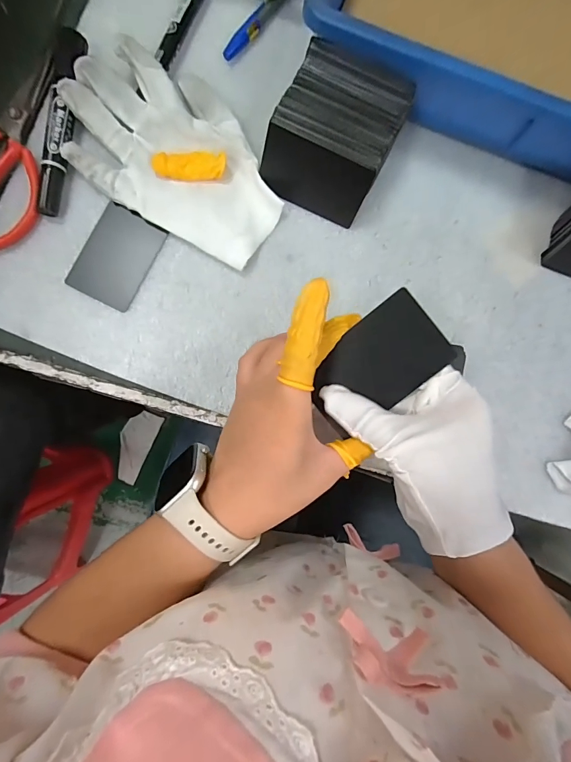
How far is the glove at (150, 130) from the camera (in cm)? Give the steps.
Edges: (57, 84), (280, 218)
Real span ≈ 20.5 cm
Span in pixels = √((280 - 57)² + (218 - 84)²) = 260 px
Focal length ≈ 380 px
Depth = focal length × real span / span in pixels = 380 × 20.5 / 260 = 30.0 cm
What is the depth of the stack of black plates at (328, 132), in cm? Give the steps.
Edges: (368, 60), (294, 204)
Real span ≈ 12.6 cm
Span in pixels = √((368 - 294)² + (204 - 60)²) = 162 px
Depth = focal length × real span / span in pixels = 380 × 12.6 / 162 = 29.6 cm
